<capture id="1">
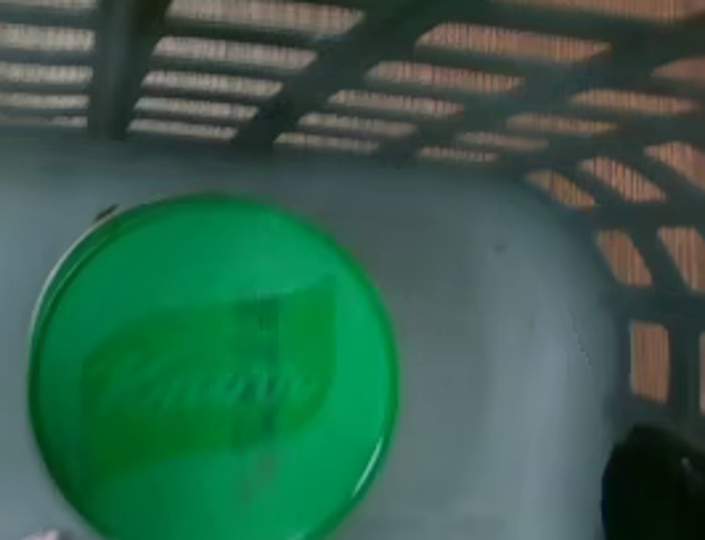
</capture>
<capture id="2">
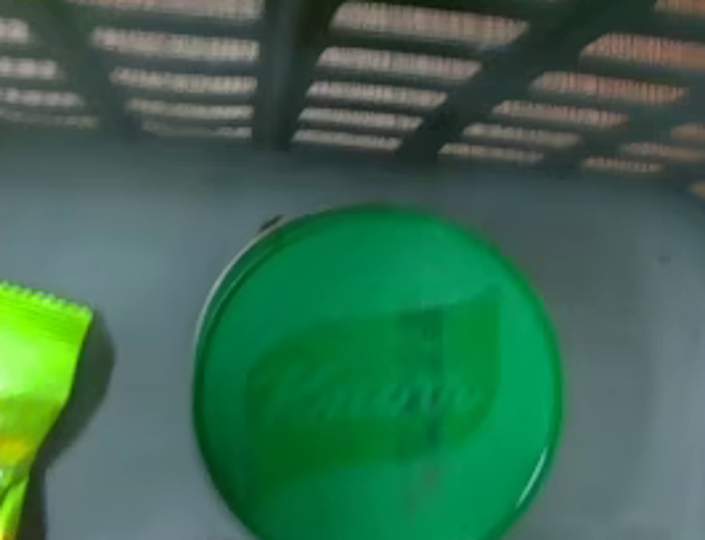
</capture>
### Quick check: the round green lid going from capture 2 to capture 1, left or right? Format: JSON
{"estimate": "left"}

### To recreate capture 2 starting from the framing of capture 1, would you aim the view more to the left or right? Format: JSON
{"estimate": "left"}

